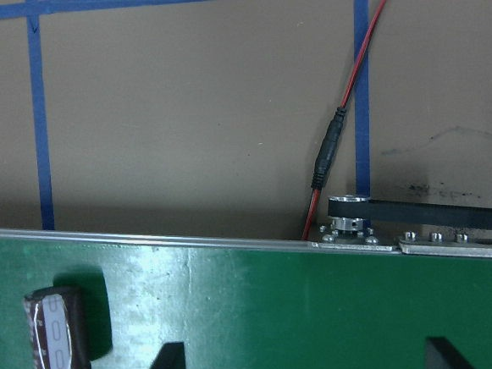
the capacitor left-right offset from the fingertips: Left: 144 millimetres
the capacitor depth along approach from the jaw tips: 74 millimetres
